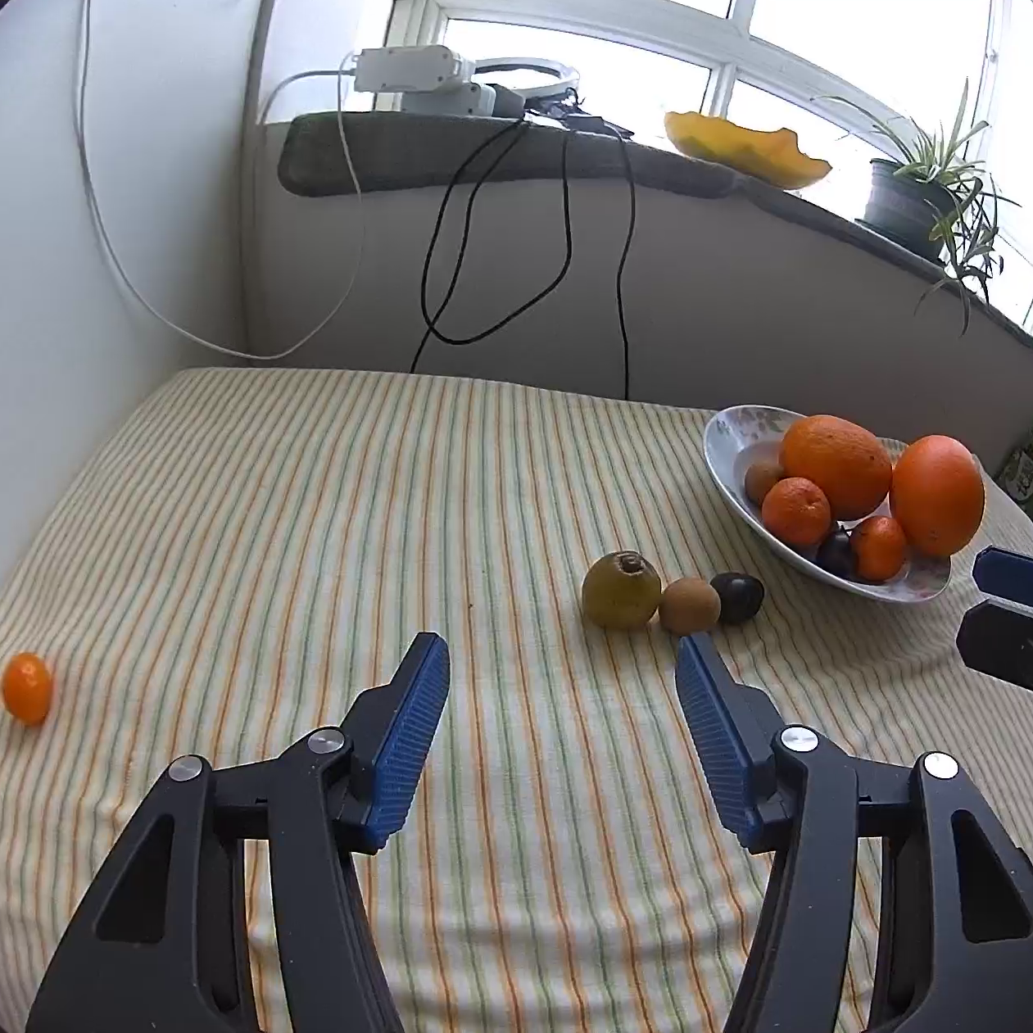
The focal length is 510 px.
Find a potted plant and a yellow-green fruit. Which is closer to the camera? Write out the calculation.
Potted plant: pixel (921, 202), depth ≈ 41.8 cm
Yellow-green fruit: pixel (620, 587), depth ≈ 19.4 cm
Comparison: 19.4 < 41.8
Closer to the camera: yellow-green fruit
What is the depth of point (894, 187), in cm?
43.7
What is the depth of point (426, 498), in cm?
24.7
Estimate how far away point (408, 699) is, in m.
0.089
